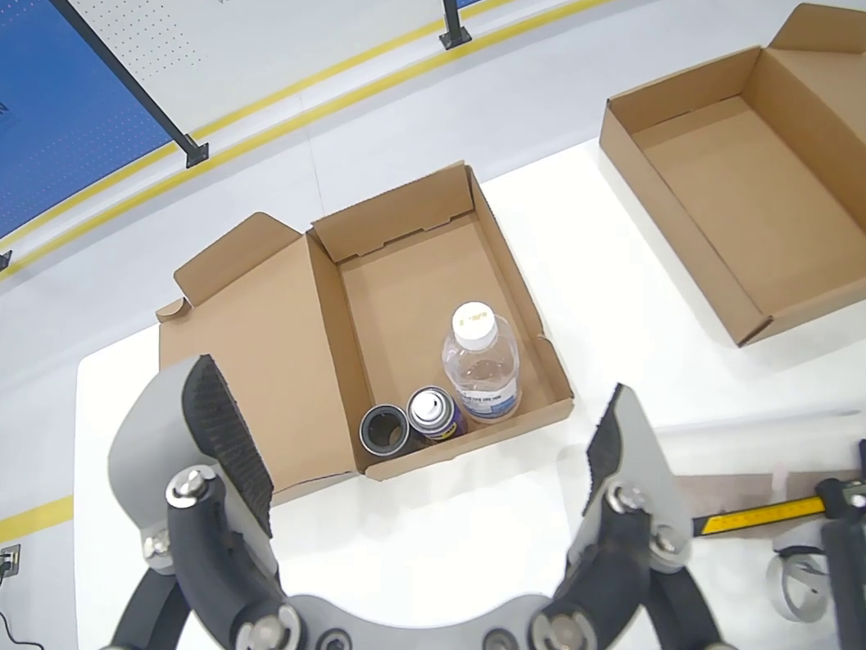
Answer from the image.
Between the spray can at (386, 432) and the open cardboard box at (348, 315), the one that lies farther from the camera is the open cardboard box.
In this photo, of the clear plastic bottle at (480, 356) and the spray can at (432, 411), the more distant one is the spray can.
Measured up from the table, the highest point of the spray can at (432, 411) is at 110 mm.
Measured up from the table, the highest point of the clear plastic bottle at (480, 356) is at 184 mm.
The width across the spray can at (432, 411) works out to 42 mm.
